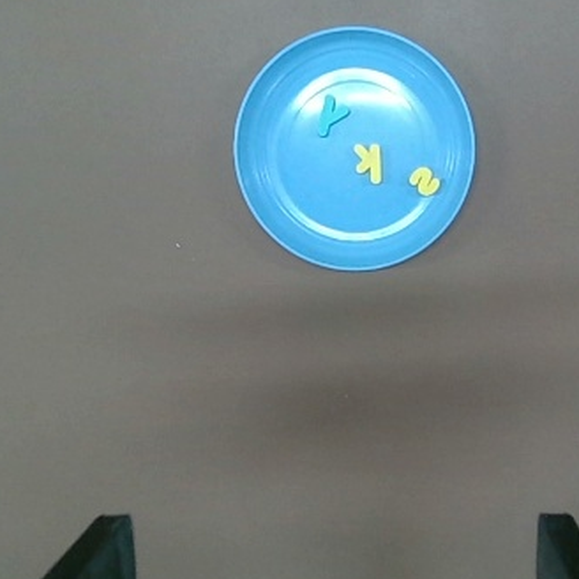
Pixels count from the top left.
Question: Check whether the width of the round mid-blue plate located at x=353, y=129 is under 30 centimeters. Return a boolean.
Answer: True

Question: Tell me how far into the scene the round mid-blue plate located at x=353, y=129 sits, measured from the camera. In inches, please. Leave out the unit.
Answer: 22.6

